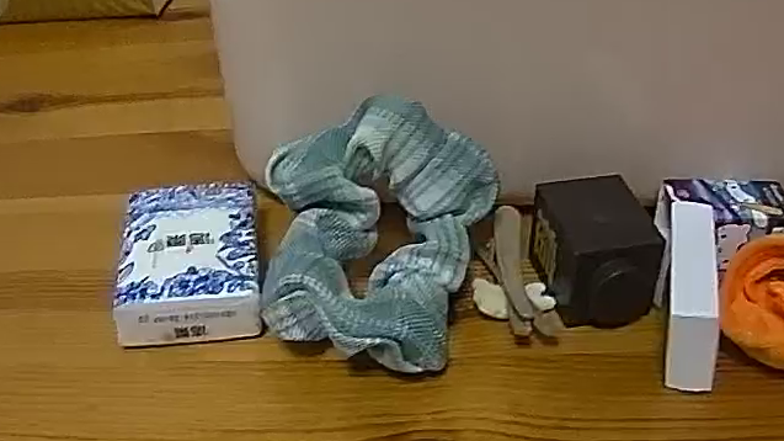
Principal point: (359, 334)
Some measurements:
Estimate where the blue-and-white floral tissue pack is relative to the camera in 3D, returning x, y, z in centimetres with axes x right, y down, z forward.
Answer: -5.7, -0.6, 29.6
